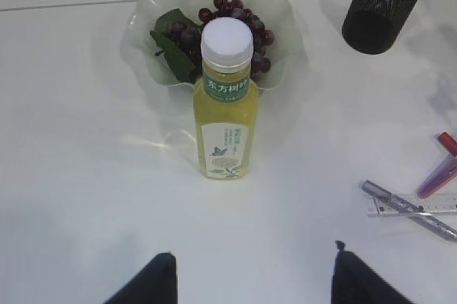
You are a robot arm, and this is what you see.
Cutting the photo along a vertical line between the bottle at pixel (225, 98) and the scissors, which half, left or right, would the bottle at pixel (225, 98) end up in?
left
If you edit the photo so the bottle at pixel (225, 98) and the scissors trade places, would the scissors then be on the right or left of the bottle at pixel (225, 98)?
left
